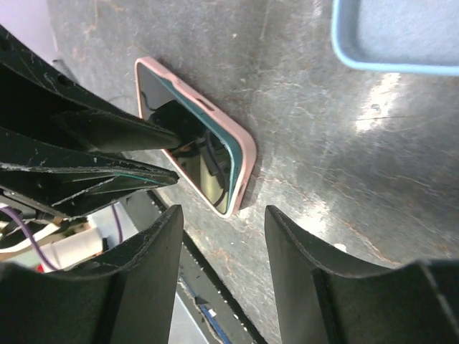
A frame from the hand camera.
How far is the phone from the fingertips along the camera's axes (x right, y down, z forward)? Express x, y, z in centimeters as the signed offset from the fingertips to it.
(-0.8, -3.2, 4.8)
